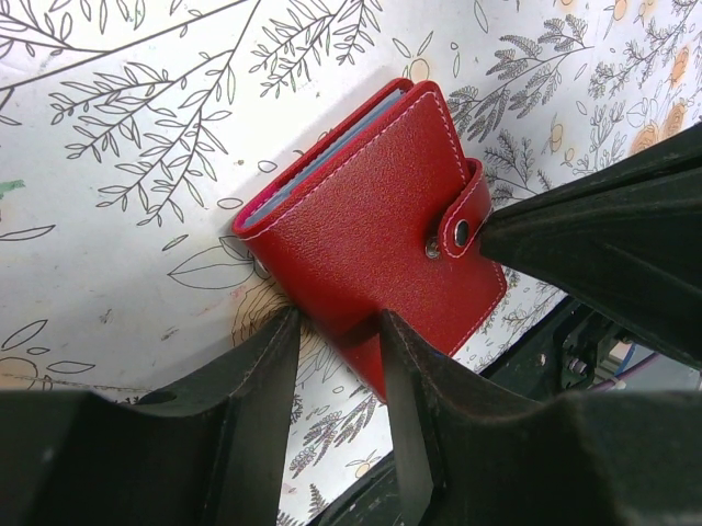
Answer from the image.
Q: how far sideways is the card holder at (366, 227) from the tool tip
No need to be exact.
A: Measured sideways from the fingers, the position of the card holder is 1 centimetre to the right.
